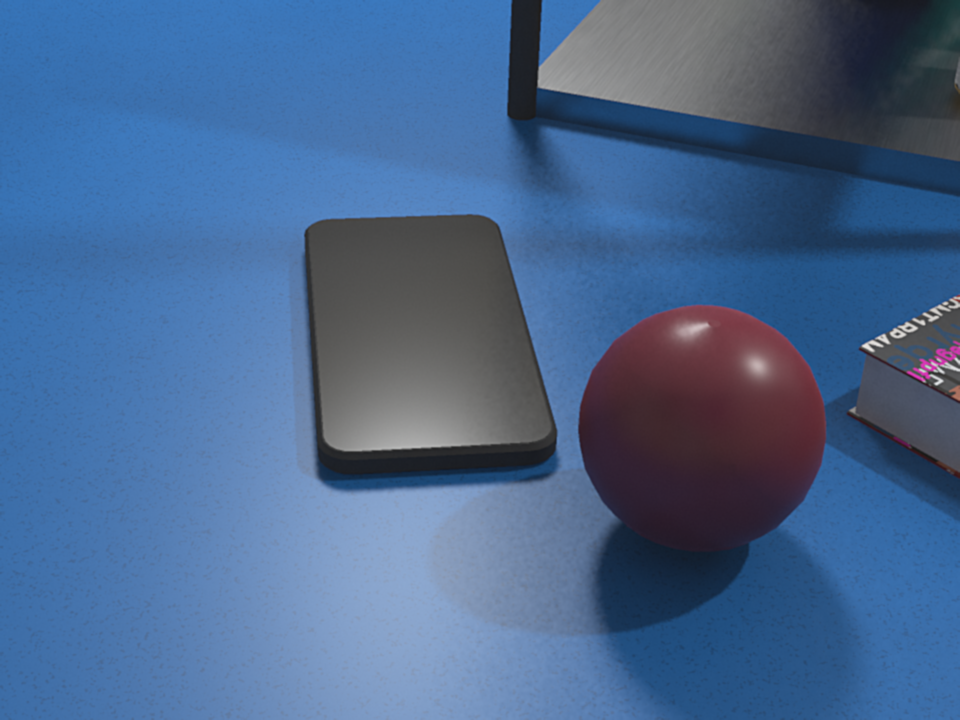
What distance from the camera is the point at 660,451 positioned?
0.395 meters

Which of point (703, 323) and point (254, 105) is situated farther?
point (254, 105)

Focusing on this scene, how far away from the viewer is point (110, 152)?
635mm

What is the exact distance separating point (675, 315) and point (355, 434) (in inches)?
4.17

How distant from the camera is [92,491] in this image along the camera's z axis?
44.8cm

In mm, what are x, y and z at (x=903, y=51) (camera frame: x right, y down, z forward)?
(194, -141, 715)

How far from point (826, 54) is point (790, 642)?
0.380 metres

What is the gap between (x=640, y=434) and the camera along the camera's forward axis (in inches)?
15.66

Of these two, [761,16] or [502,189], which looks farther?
[761,16]

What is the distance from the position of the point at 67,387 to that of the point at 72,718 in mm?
145

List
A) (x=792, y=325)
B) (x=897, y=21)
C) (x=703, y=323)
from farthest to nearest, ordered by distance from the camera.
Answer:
(x=897, y=21) → (x=792, y=325) → (x=703, y=323)

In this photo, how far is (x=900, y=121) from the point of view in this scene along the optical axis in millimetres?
649

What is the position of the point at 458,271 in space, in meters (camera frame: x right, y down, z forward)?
(-0.007, -0.031, 0.544)

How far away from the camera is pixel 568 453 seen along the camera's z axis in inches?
18.50

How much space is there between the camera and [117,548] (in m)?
0.427

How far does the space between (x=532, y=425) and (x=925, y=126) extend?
271 millimetres

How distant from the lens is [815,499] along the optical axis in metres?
0.454
